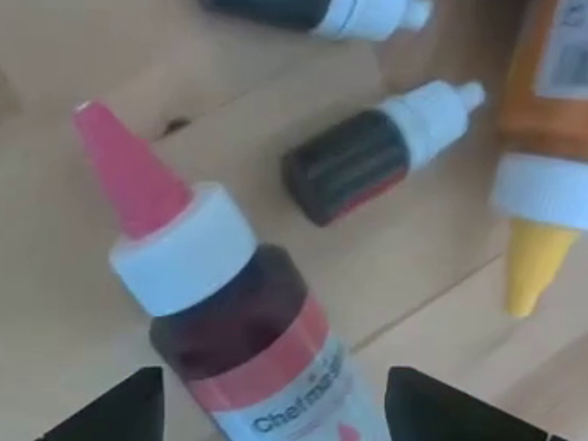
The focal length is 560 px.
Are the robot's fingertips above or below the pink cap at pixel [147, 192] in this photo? The robot's fingertips appear below the pink cap at pixel [147, 192] in the photo.
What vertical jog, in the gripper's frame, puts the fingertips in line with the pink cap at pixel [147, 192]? The gripper should go 0.037 metres up.
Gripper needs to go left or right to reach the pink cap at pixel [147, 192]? Left, that's it.
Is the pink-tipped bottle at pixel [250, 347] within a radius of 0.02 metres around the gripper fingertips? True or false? True.
